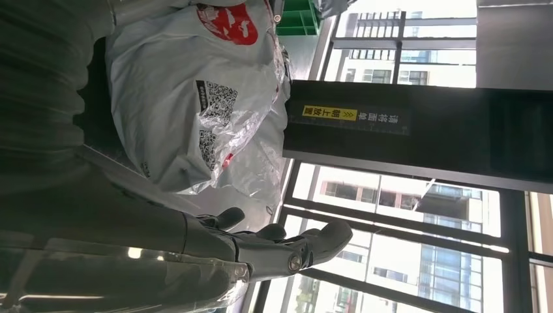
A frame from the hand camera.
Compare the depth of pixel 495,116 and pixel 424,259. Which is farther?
pixel 424,259
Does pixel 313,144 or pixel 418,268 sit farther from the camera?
pixel 418,268
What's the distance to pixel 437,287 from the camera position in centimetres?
249
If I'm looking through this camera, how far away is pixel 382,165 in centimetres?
43
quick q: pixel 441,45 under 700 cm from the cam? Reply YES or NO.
YES.
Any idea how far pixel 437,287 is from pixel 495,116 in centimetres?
267
